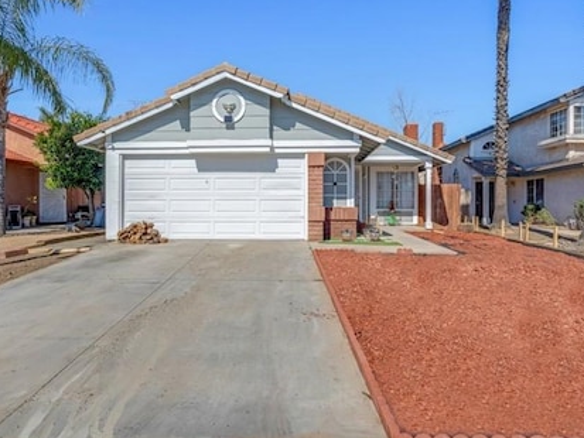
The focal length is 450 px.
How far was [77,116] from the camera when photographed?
59.1 ft

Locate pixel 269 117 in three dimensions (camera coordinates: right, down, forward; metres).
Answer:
(-0.65, -2.91, 12.91)

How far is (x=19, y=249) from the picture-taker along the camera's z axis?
11210mm

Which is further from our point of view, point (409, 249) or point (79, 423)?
point (409, 249)

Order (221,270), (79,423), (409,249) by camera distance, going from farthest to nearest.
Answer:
(409,249) > (221,270) > (79,423)

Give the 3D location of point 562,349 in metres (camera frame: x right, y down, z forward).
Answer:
(2.88, 1.39, 4.89)

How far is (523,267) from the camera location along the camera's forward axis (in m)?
9.11

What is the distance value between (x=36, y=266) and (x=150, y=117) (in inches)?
220

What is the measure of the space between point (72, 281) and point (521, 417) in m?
7.13

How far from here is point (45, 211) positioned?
75.2 feet

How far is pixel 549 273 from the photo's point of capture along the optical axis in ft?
28.3

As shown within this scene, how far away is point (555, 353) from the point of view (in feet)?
15.7

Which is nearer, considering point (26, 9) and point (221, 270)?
point (221, 270)

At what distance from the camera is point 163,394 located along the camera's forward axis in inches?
153

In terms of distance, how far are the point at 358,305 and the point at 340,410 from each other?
2.84 metres

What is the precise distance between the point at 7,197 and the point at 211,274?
16.9 m

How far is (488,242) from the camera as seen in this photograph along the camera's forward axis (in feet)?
47.4

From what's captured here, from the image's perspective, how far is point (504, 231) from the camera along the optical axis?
16938 mm

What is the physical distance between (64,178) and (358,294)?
14.8 meters

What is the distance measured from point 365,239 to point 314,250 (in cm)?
239

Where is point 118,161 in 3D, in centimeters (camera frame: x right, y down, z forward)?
(-512, -169, 1326)

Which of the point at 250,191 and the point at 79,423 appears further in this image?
the point at 250,191

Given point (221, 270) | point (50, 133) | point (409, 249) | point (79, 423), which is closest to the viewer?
point (79, 423)
